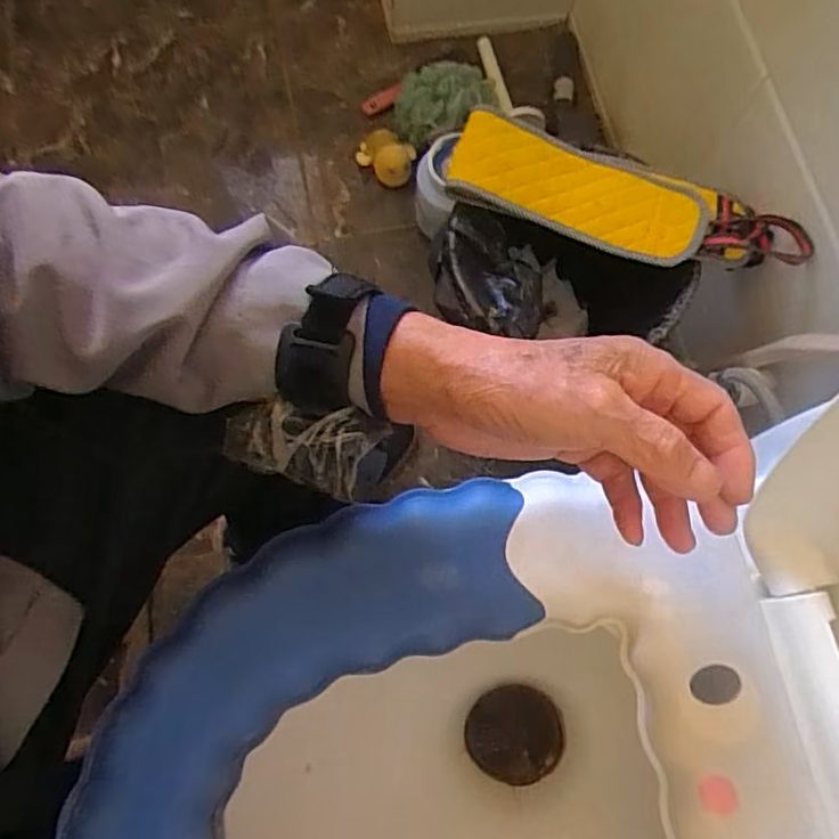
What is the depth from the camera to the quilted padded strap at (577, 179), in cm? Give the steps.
Edges: (454, 145), (703, 238)
True span across the view ≈ 25.9 cm
Span in the image = √((703 - 454)² + (238 - 145)²) = 266 px
Focal length ≈ 660 px
Distance from the camera = focal length × true span / span in the image = 660 × 25.9 / 266 = 64.3 cm
